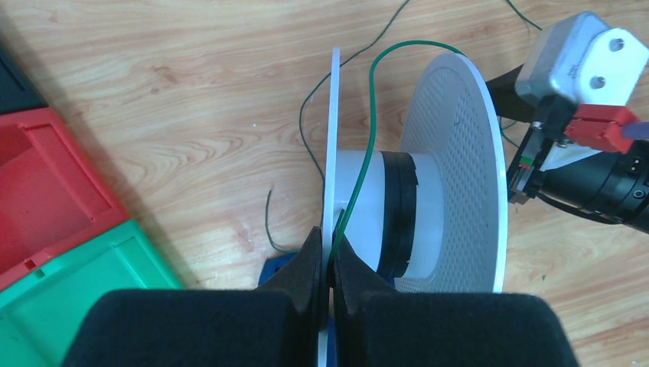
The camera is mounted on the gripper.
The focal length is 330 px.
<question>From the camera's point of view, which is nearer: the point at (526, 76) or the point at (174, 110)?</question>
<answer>the point at (526, 76)</answer>
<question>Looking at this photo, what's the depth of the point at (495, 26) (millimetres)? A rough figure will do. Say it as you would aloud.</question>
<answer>three hundred forty-nine millimetres</answer>
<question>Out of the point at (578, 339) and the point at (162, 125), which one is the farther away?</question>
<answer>the point at (578, 339)</answer>
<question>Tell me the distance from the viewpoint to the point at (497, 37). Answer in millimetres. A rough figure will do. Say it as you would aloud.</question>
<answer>three hundred fifty millimetres</answer>
